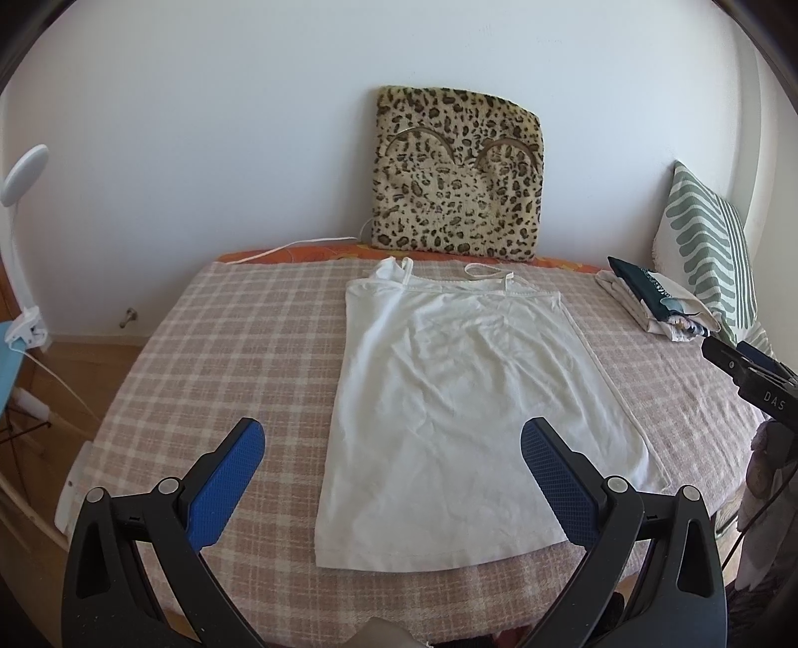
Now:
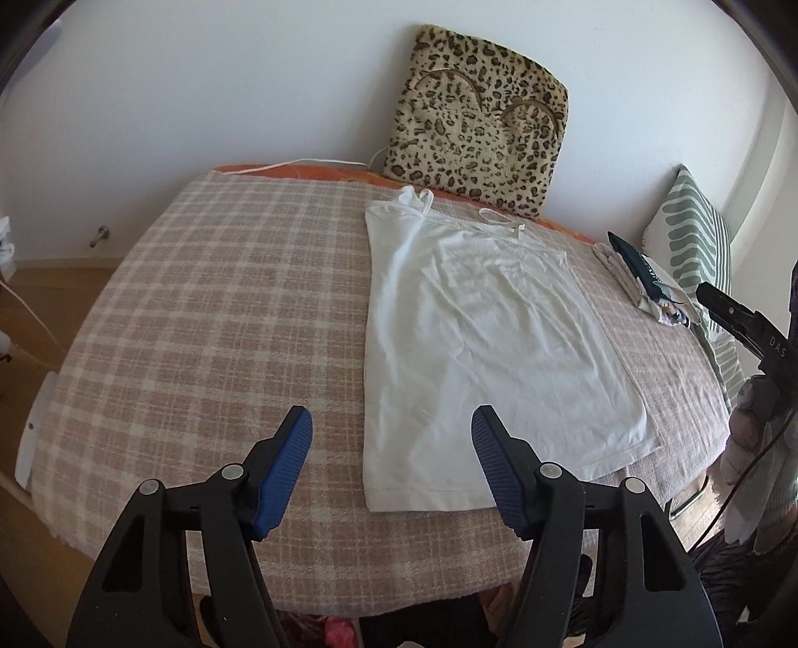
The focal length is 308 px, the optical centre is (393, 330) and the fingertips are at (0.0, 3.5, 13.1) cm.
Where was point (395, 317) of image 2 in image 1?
[359, 397]
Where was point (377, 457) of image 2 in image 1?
[326, 523]
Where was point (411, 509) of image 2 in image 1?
[354, 568]
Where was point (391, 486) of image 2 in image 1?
[334, 548]
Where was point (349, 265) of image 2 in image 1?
[326, 349]
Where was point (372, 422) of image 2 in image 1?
[325, 495]
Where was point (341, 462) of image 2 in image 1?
[302, 525]
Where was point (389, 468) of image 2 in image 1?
[334, 533]
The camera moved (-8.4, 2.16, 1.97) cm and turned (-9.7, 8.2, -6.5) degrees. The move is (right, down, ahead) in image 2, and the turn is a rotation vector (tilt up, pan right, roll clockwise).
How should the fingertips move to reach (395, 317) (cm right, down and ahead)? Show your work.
In image 1: (359, 397)
Lens distortion: small
With the camera's turn undone = (359, 397) rotated by (9.7, -8.2, 6.5) degrees = (310, 338)
Parallax in x = 310 - 395 = -85 px
Pixels from centre = 310 - 393 = -83 px
Depth = (focal length * move right - pixels from centre * move ahead) / parallax = (308 * (-8.4) - (-83) * 1.97) / (-85) = (-2587.2 - (-163.51)) / (-85) = -2423.69 / (-85) = 28.5 cm
Right of the camera = (x - centre x) * depth / focal length = (395 - 393) * 28.5 / 308 = 0.2 cm
Down from the camera = (y - centre y) * depth / focal length = (317 - 330) * 28.5 / 308 = -1.2 cm
From the fingertips = (right, down, depth) - fingertips = (0.2, -1.2, 28.5) - (0.0, 3.5, 13.1) = (0.2, -4.7, 15.4) cm
Would closing now pinch that exact spot? no
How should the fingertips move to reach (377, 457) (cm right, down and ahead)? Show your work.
In image 1: (326, 523)
Lens distortion: too large to triangulate
Estimated depth: about 19.0 cm
Right of the camera: about -1.1 cm
Down from the camera: about 8.3 cm
From the fingertips = (right, down, depth) - fingertips = (-1.1, 8.3, 19.0) - (0.0, 3.5, 13.1) = (-1.1, 4.8, 5.9) cm
Would closing now pinch that exact spot? no
